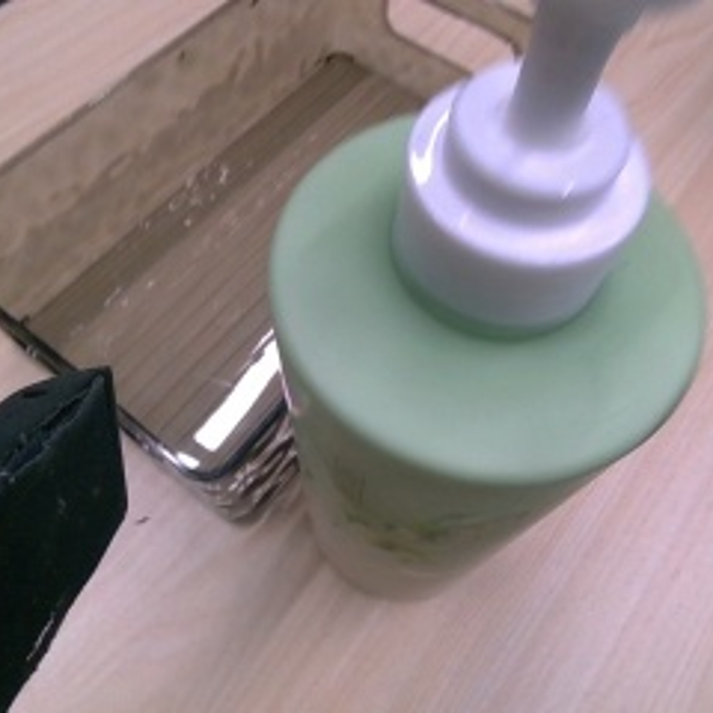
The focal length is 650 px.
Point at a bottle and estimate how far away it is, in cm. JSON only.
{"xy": [488, 289], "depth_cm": 9.3}
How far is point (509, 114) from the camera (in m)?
0.085
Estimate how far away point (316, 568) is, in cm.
26.6
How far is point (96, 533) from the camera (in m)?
0.084
